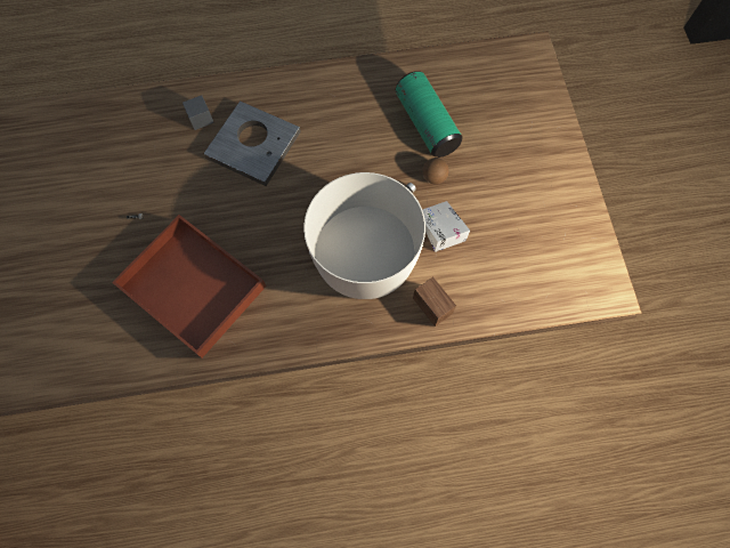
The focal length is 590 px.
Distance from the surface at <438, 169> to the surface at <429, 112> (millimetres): 92
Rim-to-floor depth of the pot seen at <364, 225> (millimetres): 86
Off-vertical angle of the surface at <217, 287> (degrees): 90
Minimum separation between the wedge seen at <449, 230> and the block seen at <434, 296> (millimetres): 54
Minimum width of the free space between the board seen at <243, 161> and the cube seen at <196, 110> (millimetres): 23
